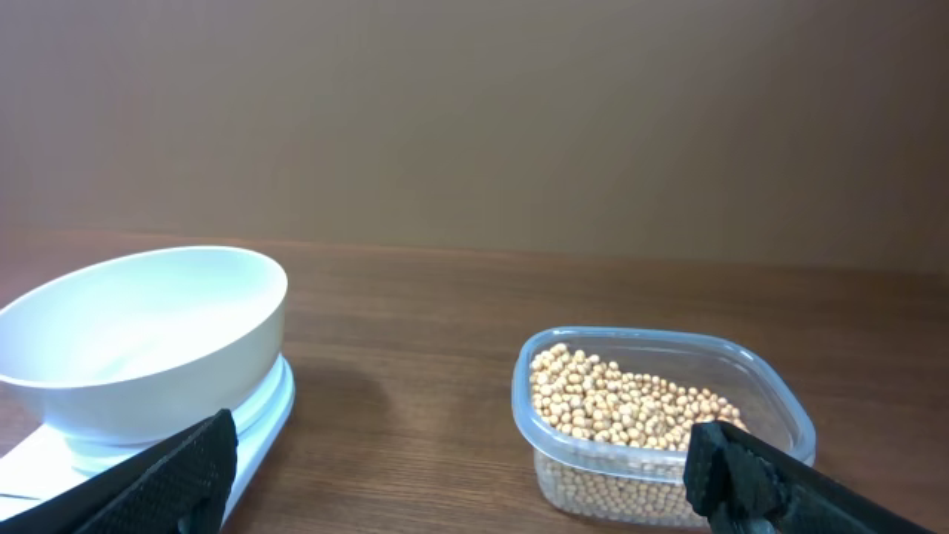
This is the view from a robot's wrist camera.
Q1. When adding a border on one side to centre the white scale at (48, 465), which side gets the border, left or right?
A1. Left

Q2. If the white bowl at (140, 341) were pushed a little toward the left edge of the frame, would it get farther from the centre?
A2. Yes

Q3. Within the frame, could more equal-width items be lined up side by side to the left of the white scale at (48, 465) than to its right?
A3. No

